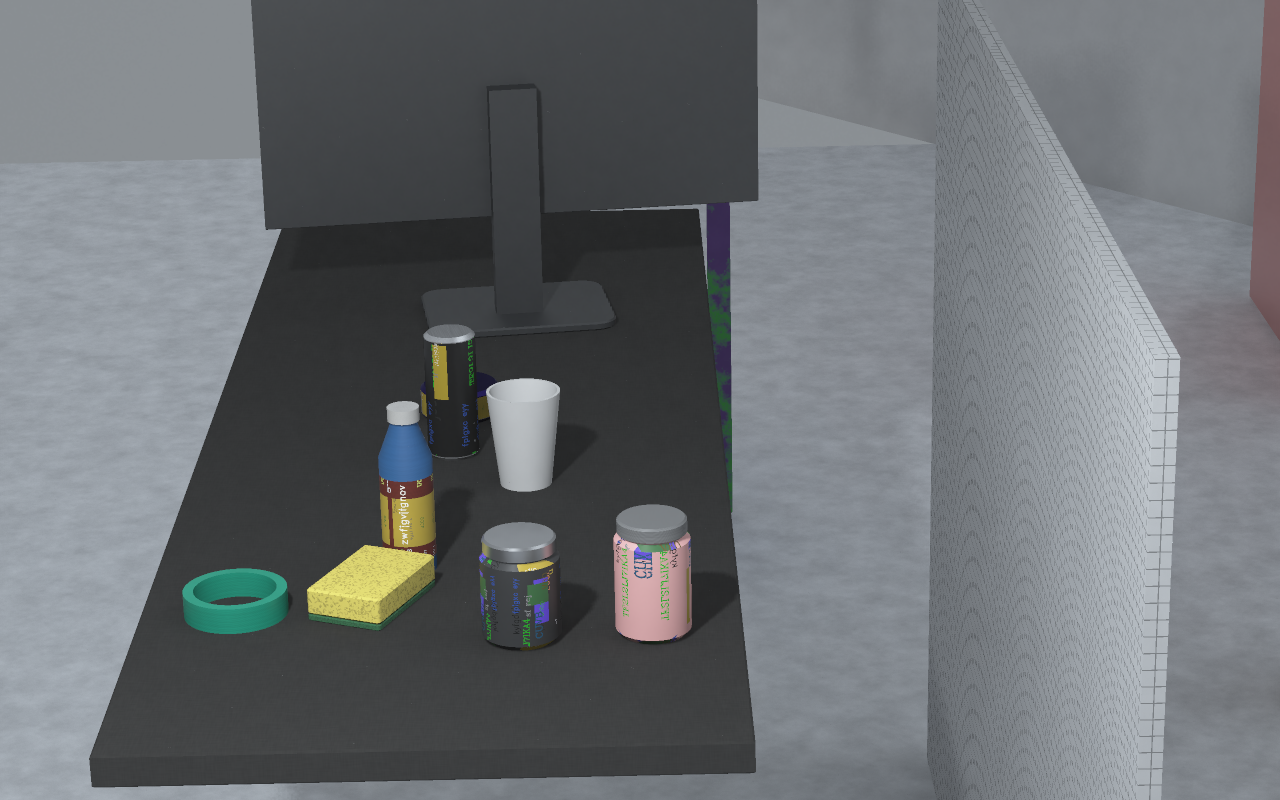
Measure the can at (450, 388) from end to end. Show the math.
True size ≈ 14.1 cm
Edges: (448, 324), (454, 460)
Size in pixels = sqrt((454 - 448)^2 + (460 - 324)^2) = 136 px
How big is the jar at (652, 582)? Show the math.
True size ≈ 12.3 cm
Edges: (651, 504), (653, 643)
Size in pixels = sqrt((653 - 651)^2 + (643 - 504)^2) = 139 px
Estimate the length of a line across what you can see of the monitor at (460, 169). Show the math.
True size ≈ 58.2 cm
Edges: (262, 169), (757, 169)
Size in pixels = 757 - 262 = 495 px
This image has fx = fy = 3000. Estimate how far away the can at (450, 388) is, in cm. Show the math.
Distance from the camera = focal length * true size / size in pixels = 3000 * 14.1 / 136 = 311.0 cm
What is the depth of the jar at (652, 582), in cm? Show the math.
Distance from the camera = focal length * true size / size in pixels = 3000 * 12.3 / 139 = 265.5 cm
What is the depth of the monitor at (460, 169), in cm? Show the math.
Distance from the camera = focal length * true size / size in pixels = 3000 * 58.2 / 495 = 352.7 cm
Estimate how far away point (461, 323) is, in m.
3.504
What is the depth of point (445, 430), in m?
3.090
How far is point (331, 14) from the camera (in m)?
3.415
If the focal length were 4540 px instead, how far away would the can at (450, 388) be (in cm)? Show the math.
Distance from the camera = focal length * true size / size in pixels = 4540 * 14.1 / 136 = 470.7 cm
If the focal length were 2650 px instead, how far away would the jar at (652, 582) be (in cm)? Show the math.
Distance from the camera = focal length * true size / size in pixels = 2650 * 12.3 / 139 = 234.5 cm
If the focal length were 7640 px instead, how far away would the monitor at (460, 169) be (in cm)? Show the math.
Distance from the camera = focal length * true size / size in pixels = 7640 * 58.2 / 495 = 898.3 cm
